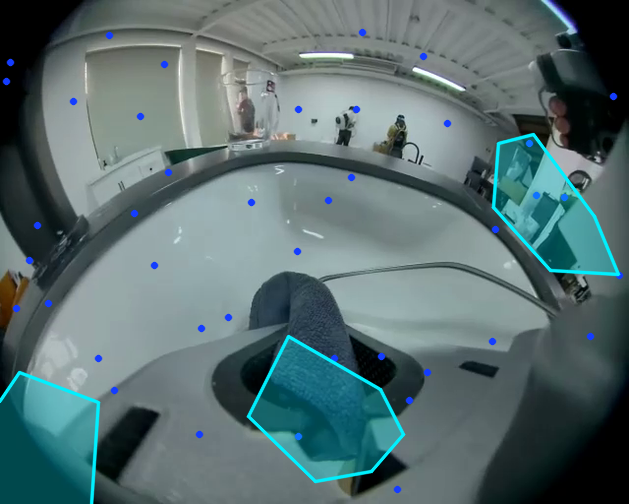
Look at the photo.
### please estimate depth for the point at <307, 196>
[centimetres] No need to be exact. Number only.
17

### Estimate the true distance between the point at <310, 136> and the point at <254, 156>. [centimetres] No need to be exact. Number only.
484

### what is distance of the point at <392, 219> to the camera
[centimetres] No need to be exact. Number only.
16

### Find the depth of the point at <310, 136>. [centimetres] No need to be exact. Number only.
373

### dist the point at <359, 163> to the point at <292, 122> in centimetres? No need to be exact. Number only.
505

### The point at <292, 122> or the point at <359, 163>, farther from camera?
point at <292, 122>

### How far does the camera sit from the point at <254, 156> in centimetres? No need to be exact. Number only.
15

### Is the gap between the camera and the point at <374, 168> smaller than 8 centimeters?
Nope

